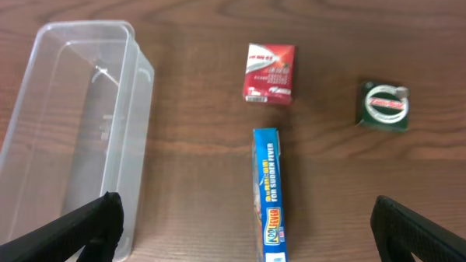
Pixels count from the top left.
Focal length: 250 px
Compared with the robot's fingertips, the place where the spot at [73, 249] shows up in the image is lower.
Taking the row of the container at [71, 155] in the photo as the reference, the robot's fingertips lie below it.
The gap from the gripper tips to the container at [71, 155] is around 39.6 centimetres.
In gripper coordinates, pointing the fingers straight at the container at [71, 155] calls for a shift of 27.1 centimetres to the left and 13.5 centimetres down.
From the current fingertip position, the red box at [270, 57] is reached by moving 3.3 centimetres to the right, 0.3 centimetres up and 30.8 centimetres forward.
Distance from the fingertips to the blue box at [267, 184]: 16.2 centimetres.
